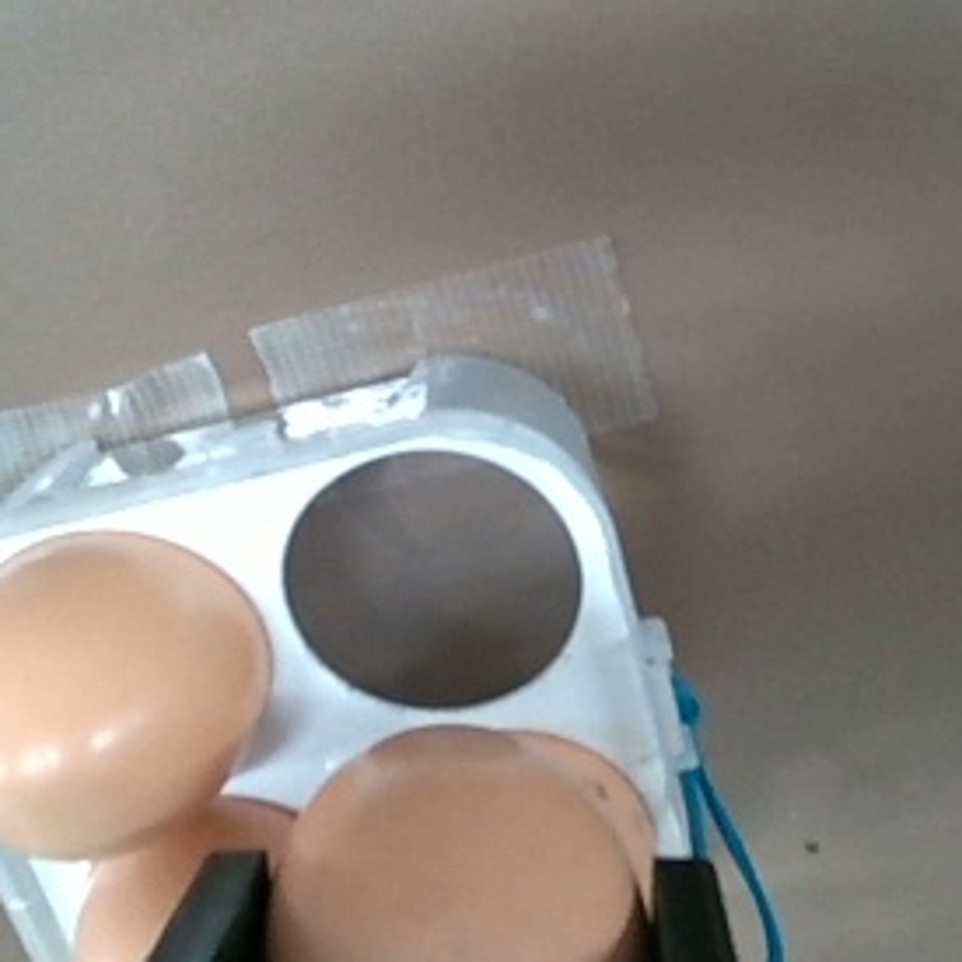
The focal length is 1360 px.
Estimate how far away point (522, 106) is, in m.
0.196
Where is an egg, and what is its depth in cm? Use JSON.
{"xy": [106, 676], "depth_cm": 17.3}
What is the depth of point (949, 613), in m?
0.227
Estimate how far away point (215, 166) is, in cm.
19.8
